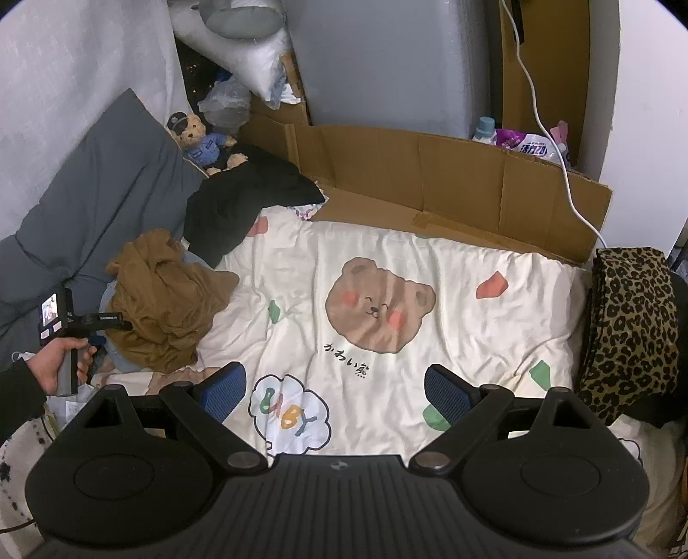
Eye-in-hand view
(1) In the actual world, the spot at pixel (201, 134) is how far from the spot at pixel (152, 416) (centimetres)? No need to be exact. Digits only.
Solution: 98
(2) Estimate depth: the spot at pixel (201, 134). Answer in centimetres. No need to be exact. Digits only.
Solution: 82
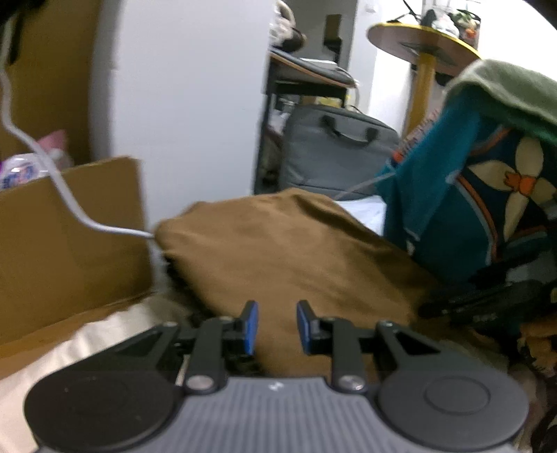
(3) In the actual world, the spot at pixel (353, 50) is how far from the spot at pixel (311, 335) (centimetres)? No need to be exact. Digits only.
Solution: 217
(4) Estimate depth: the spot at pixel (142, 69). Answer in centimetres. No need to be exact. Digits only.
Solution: 23
